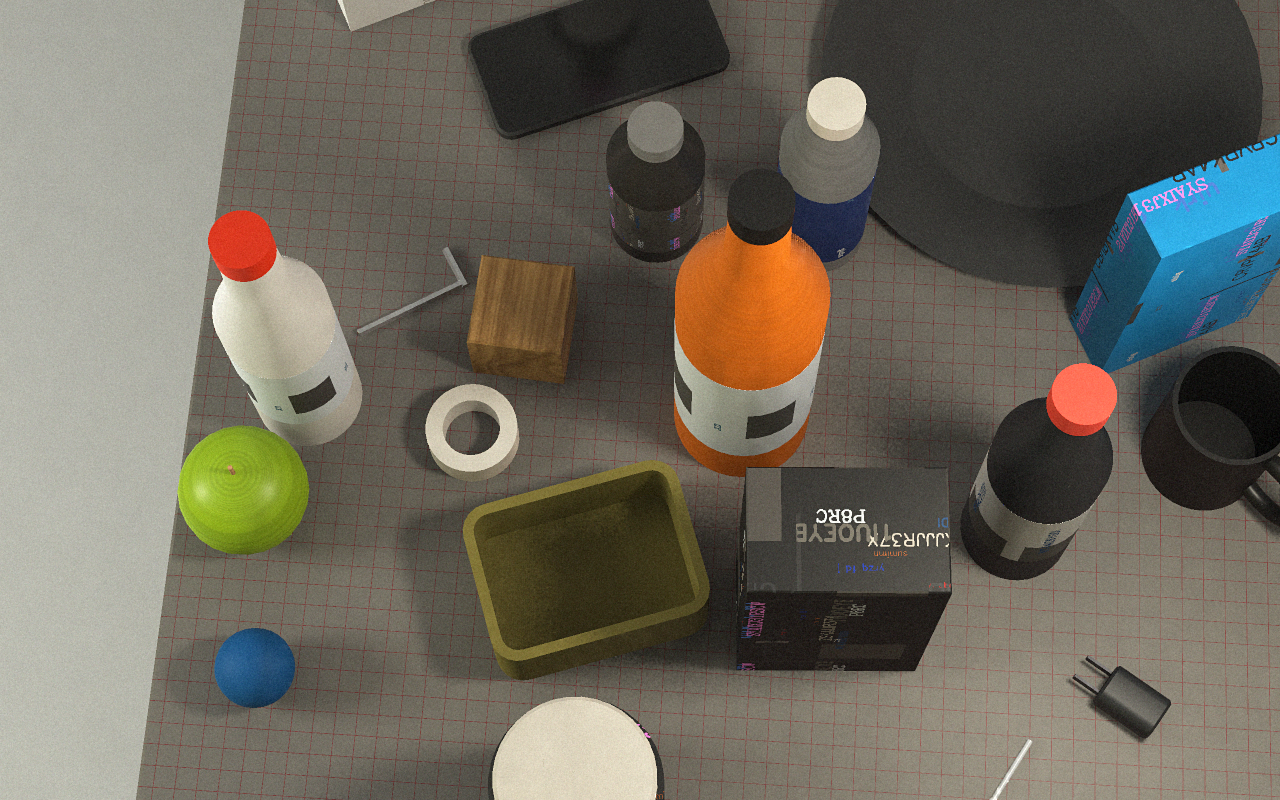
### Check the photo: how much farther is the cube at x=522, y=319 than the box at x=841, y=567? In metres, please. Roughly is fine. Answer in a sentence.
The cube at x=522, y=319 is farther by 0.2 m.

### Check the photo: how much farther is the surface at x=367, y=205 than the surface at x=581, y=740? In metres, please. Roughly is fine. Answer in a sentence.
The surface at x=367, y=205 is farther by 0.2 m.

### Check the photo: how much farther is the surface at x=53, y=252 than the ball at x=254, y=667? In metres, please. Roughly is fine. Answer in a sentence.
The surface at x=53, y=252 is farther by 1.0 m.

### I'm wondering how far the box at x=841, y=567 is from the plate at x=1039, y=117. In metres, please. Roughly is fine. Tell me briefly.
About 0.4 m.

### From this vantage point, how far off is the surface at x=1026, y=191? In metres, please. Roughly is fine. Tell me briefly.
Somewhere near 1.4 m.

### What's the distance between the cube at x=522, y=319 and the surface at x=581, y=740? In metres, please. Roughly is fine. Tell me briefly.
Somewhere around 0.3 m.

